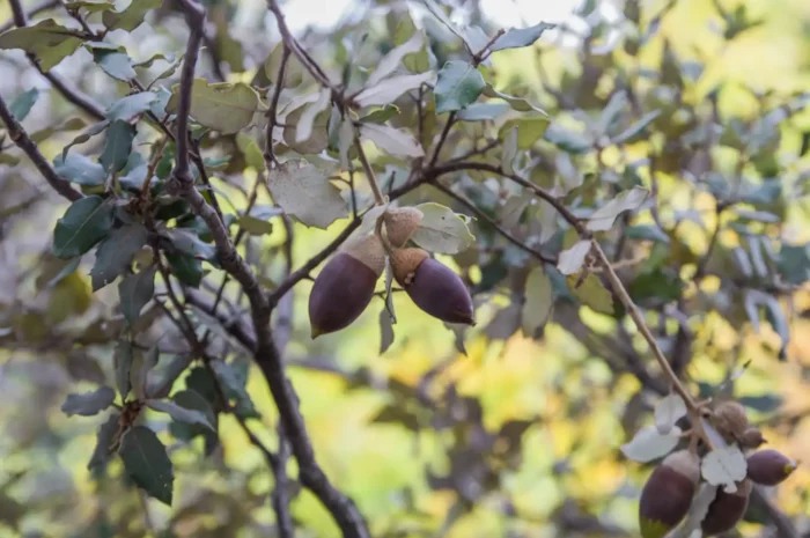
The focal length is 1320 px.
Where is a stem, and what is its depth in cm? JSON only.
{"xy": [369, 172], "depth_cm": 37.4}
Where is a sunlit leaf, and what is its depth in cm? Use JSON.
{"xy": [219, 104], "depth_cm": 37.5}
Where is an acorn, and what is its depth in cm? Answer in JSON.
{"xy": [346, 285], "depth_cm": 36.0}
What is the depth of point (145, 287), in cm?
41.4
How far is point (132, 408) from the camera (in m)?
0.43
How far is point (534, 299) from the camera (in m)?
0.46
